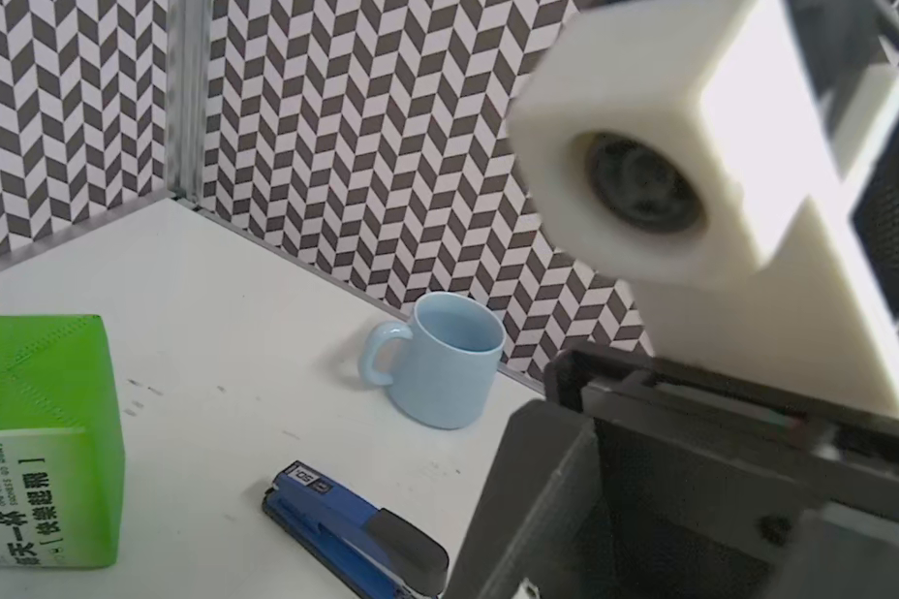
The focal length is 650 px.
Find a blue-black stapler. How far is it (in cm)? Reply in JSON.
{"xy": [389, 562], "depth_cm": 44.6}
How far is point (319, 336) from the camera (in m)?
0.692
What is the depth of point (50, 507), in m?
0.386
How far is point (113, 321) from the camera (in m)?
0.621
